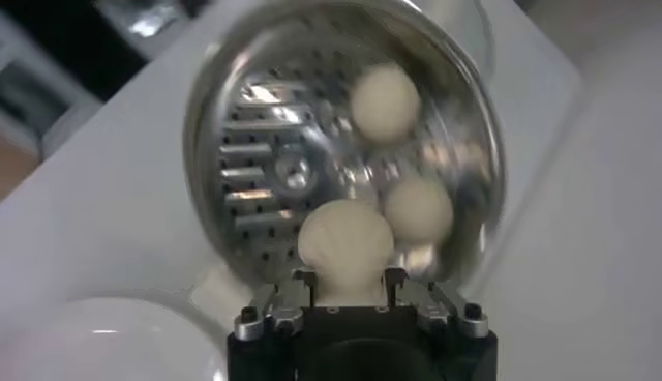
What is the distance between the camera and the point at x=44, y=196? 40.4 centimetres
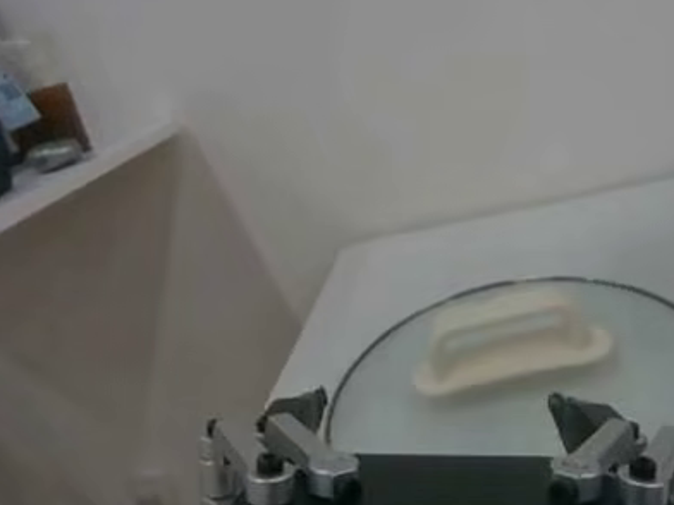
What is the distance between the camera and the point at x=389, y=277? 61.7 centimetres
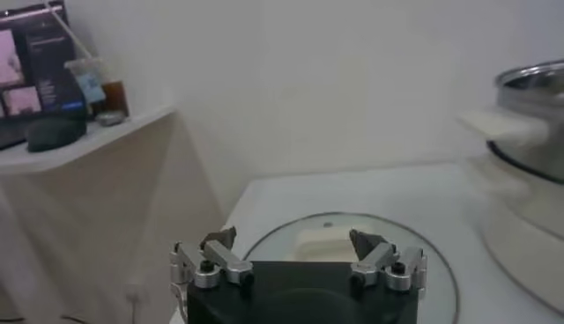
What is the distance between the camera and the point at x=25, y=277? 94.9 centimetres
